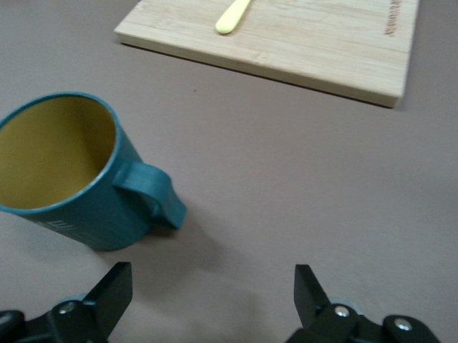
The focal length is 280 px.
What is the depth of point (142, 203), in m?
0.189
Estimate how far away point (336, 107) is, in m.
0.278
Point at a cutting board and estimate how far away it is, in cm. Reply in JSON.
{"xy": [346, 48], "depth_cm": 29.5}
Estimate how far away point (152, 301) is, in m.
0.204
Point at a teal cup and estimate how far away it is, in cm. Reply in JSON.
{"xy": [75, 178], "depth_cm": 22.2}
